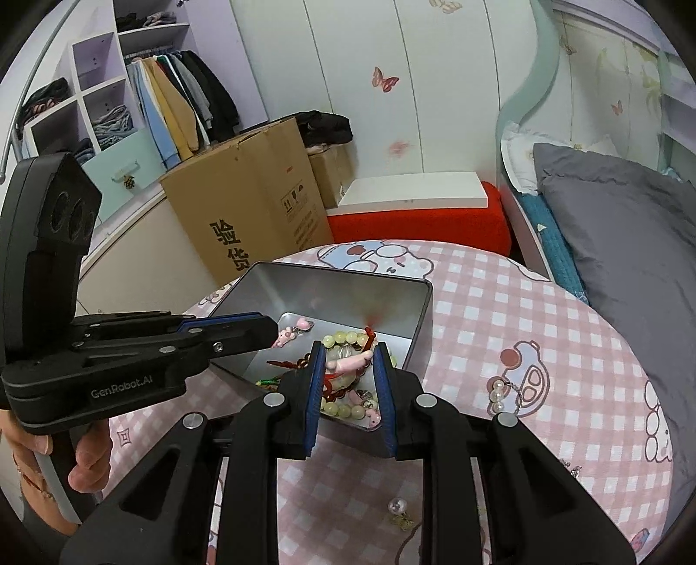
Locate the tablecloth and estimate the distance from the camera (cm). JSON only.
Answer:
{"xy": [501, 320], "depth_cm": 19.2}

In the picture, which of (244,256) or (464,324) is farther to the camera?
(244,256)

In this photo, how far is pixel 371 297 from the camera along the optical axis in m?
0.185

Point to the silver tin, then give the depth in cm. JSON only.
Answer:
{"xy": [336, 283], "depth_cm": 18.9}

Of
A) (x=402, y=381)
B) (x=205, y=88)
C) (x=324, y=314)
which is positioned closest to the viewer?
(x=402, y=381)

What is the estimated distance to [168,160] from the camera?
0.820m

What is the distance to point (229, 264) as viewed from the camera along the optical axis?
37.69 inches

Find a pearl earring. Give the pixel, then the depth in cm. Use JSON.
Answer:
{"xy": [397, 508], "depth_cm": 11.5}

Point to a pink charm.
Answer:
(349, 363)

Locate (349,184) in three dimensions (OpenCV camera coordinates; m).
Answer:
(0.006, -0.487, 1.276)

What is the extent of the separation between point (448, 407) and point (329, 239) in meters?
1.078

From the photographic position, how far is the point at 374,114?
42.52 inches

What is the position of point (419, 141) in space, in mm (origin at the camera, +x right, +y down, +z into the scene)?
(340, -671, 1122)

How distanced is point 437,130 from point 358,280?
47.20 inches

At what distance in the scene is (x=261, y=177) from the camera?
0.683 m

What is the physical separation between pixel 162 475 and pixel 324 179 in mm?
1102

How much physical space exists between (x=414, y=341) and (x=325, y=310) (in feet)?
0.361

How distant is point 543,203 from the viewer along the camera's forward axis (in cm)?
73.6

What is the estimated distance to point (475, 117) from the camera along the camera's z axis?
955mm

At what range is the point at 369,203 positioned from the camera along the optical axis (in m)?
1.093

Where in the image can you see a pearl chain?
(497, 392)

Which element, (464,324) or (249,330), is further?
(464,324)
